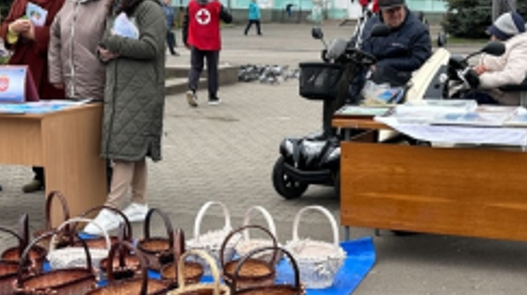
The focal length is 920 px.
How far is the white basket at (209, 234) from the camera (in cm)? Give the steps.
Edges: (220, 201), (205, 251)
True size ≈ 30.4 cm
Size in the image = sqrt((220 - 205)^2 + (251 - 201)^2) = 52 px
Depth = focal length * true size / size in the image = 920 * 30.4 / 52 = 537.8 cm
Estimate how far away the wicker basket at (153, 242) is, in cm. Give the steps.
Edges: (166, 212), (151, 267)
True size ≈ 34.3 cm
Size in the image = sqrt((166 - 151)^2 + (267 - 212)^2) = 57 px
Depth = focal length * true size / size in the image = 920 * 34.3 / 57 = 553.6 cm
